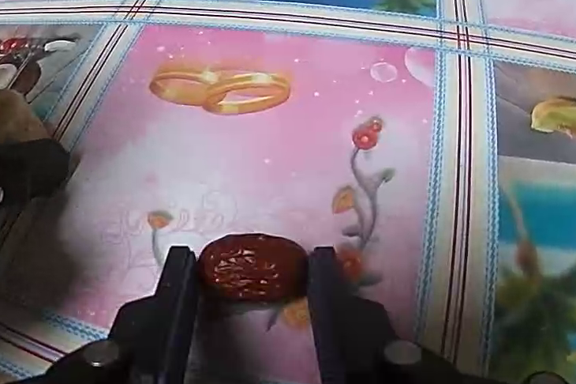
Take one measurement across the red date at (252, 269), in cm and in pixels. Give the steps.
Real size: about 1.8 cm
Edges: (251, 304), (254, 233)
Size in pixels = sqrt((254 - 251)^2 + (304 - 233)^2) = 71 px
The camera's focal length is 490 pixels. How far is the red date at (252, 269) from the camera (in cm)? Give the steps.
Depth = focal length * real size / size in pixels = 490 * 1.8 / 71 = 12.4 cm
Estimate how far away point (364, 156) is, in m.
0.151
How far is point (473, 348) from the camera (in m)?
0.108
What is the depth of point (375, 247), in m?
0.131
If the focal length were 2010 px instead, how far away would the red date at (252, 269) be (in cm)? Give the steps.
Depth = focal length * real size / size in pixels = 2010 * 1.8 / 71 = 51.0 cm
